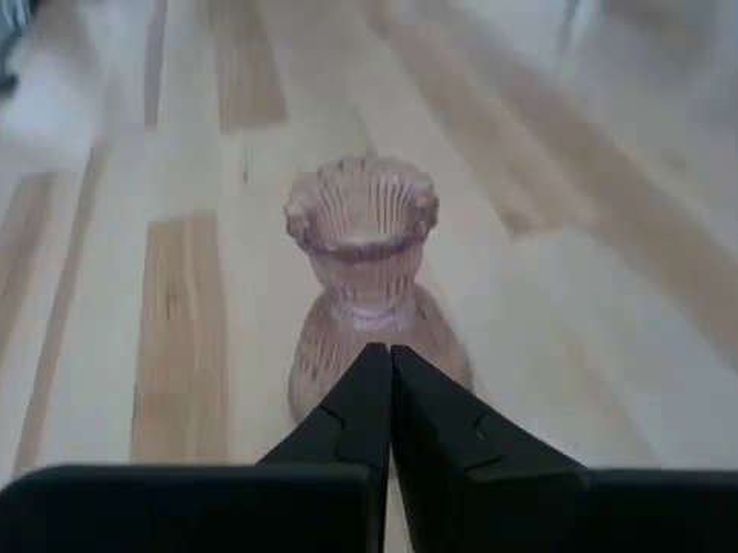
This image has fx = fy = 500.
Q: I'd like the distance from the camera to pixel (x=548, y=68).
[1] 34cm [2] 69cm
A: [1] 34cm
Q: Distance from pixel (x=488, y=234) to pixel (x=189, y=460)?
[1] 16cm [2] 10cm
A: [1] 16cm
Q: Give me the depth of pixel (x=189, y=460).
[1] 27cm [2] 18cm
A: [2] 18cm
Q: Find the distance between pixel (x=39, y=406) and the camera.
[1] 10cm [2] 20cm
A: [2] 20cm
